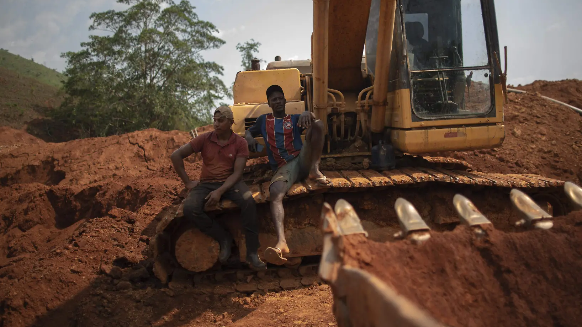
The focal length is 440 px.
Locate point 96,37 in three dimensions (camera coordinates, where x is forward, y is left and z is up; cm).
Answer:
(1646, 715, 464)

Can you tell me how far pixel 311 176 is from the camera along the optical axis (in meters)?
4.40

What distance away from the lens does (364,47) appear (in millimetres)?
5304

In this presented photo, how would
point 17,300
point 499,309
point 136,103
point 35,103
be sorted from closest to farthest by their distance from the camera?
point 499,309 → point 17,300 → point 136,103 → point 35,103

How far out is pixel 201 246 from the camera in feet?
14.9

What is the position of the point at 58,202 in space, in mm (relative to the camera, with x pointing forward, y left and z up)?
(7650, 3953, -661)

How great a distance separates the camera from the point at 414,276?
1.92 meters

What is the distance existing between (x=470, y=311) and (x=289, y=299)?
2677mm

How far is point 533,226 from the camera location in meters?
2.30

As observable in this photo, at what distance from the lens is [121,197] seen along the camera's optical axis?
748 centimetres

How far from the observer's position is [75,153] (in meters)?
10.1

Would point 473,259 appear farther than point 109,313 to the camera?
No

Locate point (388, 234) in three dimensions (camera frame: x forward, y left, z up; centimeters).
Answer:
(466, -103, -75)

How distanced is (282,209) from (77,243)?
274cm

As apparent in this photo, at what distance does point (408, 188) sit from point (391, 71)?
1395mm

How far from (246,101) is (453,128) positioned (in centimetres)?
258

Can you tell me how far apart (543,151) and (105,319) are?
8564 millimetres

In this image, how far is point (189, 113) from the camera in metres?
17.2

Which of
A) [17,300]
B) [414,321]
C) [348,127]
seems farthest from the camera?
[348,127]

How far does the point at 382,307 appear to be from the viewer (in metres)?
1.35

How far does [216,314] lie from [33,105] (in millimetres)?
20675

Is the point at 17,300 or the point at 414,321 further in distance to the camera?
the point at 17,300

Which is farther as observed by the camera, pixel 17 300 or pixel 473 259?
pixel 17 300
